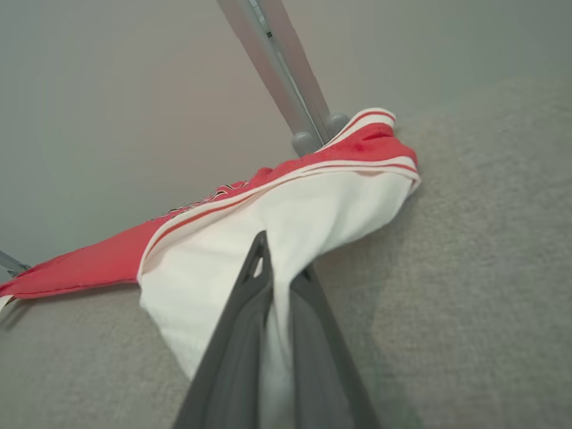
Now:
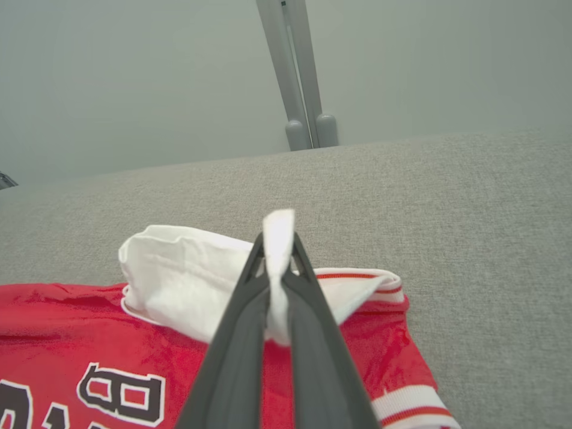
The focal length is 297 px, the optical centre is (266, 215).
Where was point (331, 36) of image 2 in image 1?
[315, 23]
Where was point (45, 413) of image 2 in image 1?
out of view
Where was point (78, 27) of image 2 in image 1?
[47, 98]
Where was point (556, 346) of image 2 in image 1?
out of view
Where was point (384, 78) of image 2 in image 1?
[390, 53]
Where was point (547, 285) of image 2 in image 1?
out of view
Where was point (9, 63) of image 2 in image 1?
out of view
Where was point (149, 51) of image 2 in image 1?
[123, 101]
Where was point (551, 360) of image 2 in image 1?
out of view
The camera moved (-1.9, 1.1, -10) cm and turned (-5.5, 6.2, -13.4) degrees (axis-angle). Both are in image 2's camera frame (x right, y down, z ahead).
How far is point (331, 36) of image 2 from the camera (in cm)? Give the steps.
Same point in image 1: (315, 23)
Lens distortion: small
Without the rotation = (315, 23) rotated by (5.5, -6.2, 13.4) degrees = (333, -1)
Shift in y = -1 − 36 = -37 px
Pixels from centre = -1 − 215 = -216 px
Depth = (focal length × move down − pixels from centre × move ahead) ÷ shift = (297 × 1.1 − (-216) × (-10)) ÷ (-37) = (326.7 − 2160) ÷ (-37) = -1833.3 ÷ (-37) = 49.5 cm
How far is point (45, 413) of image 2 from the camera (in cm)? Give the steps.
Same point in image 1: out of view, so can't triangulate
Estimated depth ≈ 18.6 cm
